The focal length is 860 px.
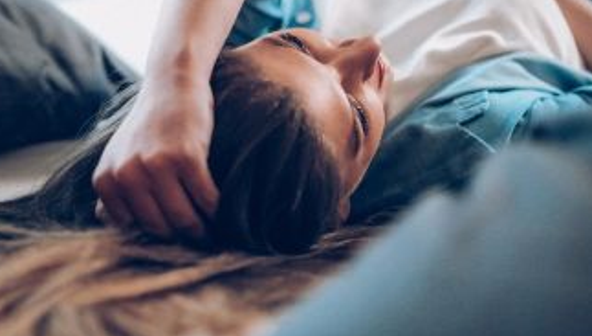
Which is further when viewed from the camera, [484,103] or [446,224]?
[484,103]

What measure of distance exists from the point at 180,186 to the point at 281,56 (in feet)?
0.63

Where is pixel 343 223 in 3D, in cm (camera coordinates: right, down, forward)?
(4, 5, 80)

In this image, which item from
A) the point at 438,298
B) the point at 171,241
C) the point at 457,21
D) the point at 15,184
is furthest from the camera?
the point at 457,21

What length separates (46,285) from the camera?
0.51 meters

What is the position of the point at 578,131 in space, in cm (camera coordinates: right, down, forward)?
(12, -2, 38)

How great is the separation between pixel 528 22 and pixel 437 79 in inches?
7.2

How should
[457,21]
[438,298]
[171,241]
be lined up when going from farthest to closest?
[457,21] > [171,241] > [438,298]

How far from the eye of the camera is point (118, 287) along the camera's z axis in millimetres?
520

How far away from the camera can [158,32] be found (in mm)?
719

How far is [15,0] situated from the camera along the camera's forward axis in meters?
0.88

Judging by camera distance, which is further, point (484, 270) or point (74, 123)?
point (74, 123)

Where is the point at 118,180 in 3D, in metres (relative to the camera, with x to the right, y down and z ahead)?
(-0.13, 0.01, 0.60)

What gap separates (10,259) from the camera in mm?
550

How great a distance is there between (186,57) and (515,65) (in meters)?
0.46

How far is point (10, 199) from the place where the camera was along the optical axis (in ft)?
2.32

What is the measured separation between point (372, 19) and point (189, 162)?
645 mm

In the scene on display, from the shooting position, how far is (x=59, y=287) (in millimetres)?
510

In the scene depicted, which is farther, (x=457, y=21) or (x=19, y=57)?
(x=457, y=21)

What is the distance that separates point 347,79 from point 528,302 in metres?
0.52

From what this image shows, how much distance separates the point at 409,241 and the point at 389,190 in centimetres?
48

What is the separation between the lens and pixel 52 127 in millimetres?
893

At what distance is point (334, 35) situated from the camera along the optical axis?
1.13m
